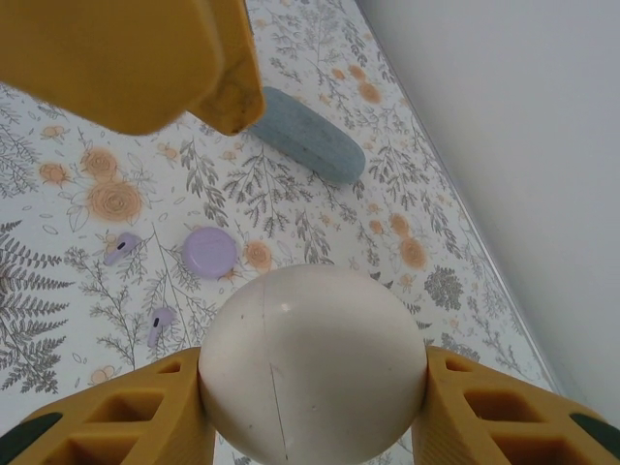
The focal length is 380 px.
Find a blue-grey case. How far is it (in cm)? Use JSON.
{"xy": [304, 136], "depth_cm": 44.0}
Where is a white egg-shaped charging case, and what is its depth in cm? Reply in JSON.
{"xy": [311, 363], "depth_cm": 7.2}
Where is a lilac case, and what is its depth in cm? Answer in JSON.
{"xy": [210, 252], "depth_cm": 35.0}
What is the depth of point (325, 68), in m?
0.567
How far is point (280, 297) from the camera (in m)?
0.074
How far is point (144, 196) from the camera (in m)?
0.367
